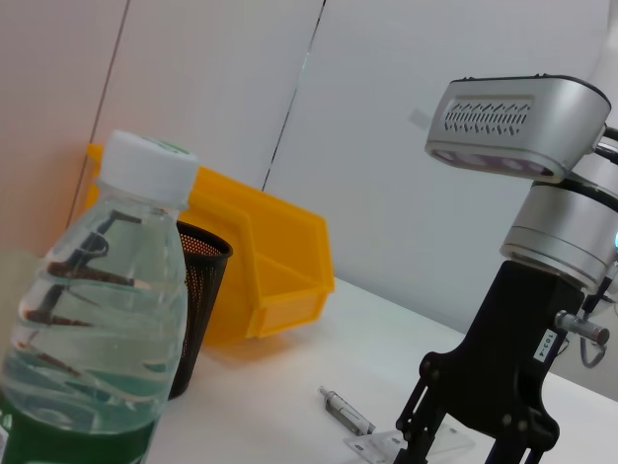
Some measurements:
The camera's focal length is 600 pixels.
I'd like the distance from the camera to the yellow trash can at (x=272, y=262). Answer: ~0.597 m.
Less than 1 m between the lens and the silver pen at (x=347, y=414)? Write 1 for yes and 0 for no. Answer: 1
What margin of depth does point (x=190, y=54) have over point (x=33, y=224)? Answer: ~0.112 m.
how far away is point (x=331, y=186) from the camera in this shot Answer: ~0.930 m.
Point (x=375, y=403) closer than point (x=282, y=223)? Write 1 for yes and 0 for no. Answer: 1
